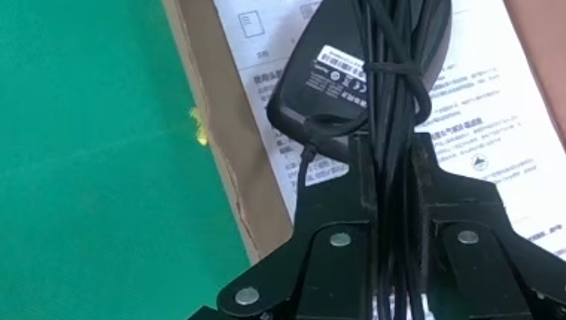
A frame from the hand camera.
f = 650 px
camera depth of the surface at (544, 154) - 12.7 inches
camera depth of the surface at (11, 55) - 11.2 inches
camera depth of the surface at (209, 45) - 11.9 inches
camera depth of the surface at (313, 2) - 12.4 inches
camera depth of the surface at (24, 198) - 10.8 inches
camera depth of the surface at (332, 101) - 11.1 inches
